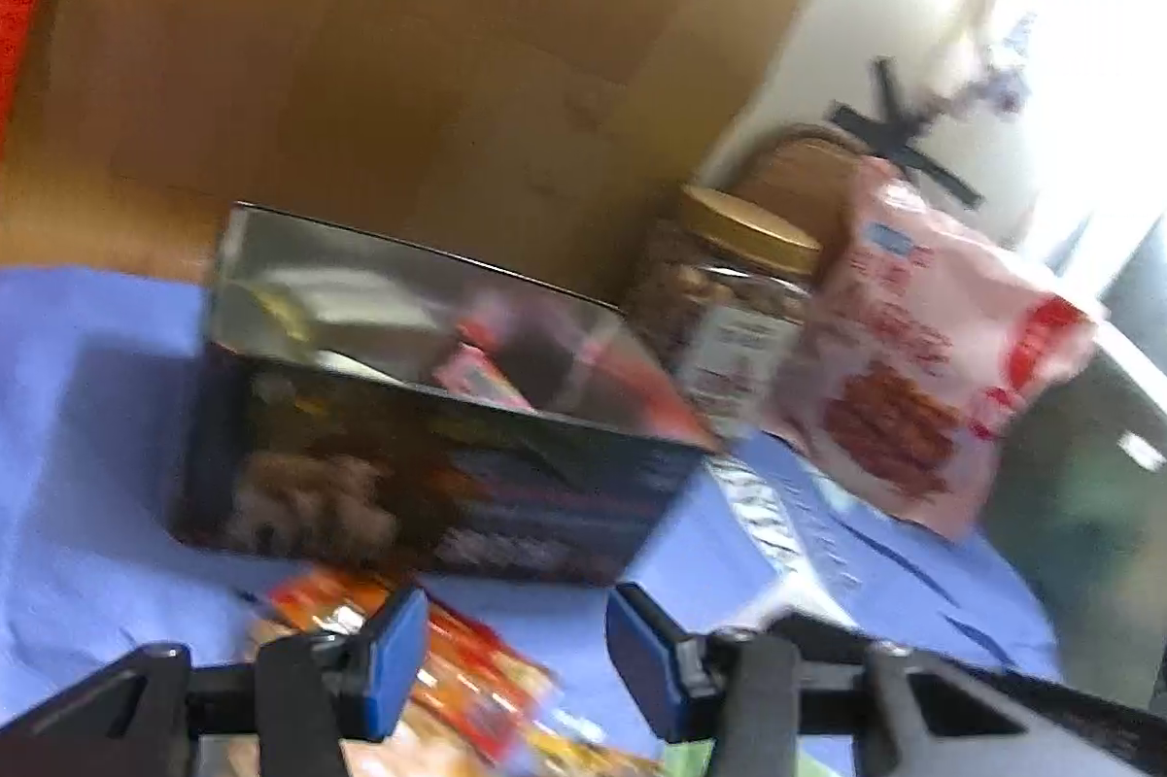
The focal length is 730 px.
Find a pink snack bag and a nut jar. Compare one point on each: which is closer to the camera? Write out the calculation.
Pink snack bag: pixel (933, 332), depth ≈ 45.5 cm
Nut jar: pixel (716, 301), depth ≈ 40.1 cm
Comparison: 40.1 < 45.5
Answer: nut jar
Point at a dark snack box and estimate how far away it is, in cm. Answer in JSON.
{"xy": [327, 446], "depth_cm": 22.5}
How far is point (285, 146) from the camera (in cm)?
35.2
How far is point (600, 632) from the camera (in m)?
0.29
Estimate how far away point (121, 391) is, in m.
0.27
